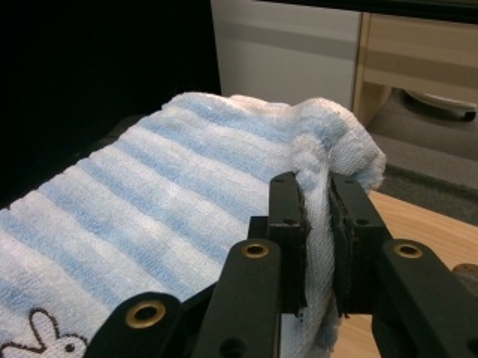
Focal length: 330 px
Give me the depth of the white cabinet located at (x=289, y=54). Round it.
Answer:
56 inches
